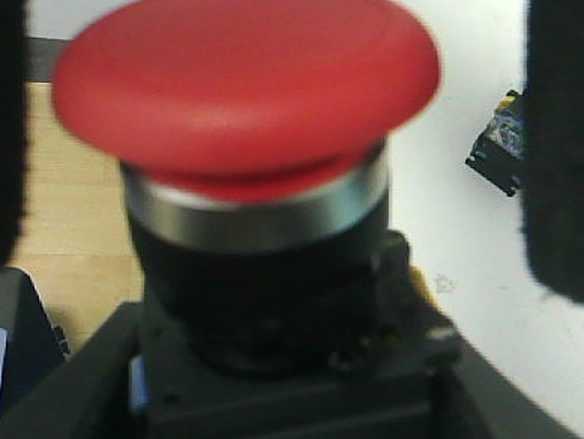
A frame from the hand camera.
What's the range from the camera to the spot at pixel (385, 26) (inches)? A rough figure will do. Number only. 3
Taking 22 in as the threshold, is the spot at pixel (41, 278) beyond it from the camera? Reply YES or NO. YES
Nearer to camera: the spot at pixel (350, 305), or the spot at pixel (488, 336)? spot at pixel (350, 305)
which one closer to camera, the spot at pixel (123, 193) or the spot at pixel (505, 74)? spot at pixel (123, 193)
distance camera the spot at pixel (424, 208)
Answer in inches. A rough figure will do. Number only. 16
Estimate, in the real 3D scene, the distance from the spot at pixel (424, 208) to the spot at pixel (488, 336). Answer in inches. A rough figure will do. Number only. 3
